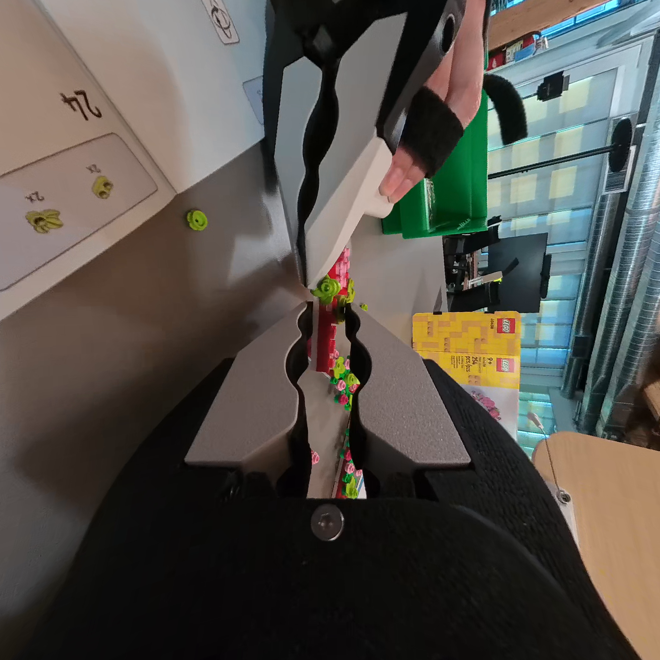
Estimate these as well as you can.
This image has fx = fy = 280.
The 3D distance between the spot at pixel [467, 13] and the spot at pixel [617, 52] comes to 646.9 cm.
The spot at pixel [617, 52] lies at roughly 379.4 cm from the camera.
The camera depth at the spot at pixel [579, 99] is 426.5 cm.
From the viewpoint, the spot at pixel [467, 13] is farther than the spot at pixel [89, 307] by approximately 4.6 cm.
The estimated distance from the spot at pixel [621, 534] to the spot at pixel [357, 293] is 33.9 cm.
The estimated depth of the spot at pixel [645, 487] from the camera is 28.0 cm.
Along the camera's viewing axis, the spot at pixel [621, 534] is 26.2 cm out.
distance from the spot at pixel [645, 487] to the spot at pixel [579, 99] is roughly 648.5 cm
